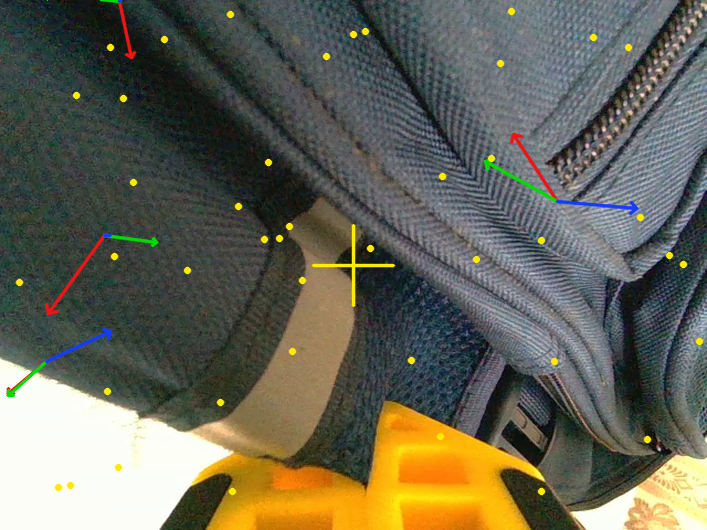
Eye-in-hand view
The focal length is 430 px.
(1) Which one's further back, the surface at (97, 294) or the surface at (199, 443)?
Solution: the surface at (199, 443)
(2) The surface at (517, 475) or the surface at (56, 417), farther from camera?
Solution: the surface at (56, 417)
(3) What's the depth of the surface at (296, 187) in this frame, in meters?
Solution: approx. 0.06 m
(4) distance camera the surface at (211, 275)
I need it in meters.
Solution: approx. 0.05 m
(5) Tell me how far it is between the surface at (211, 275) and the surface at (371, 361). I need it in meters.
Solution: approx. 0.03 m
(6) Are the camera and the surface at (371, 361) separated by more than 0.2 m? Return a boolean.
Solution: false
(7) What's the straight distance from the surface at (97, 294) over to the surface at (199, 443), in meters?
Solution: approx. 0.12 m
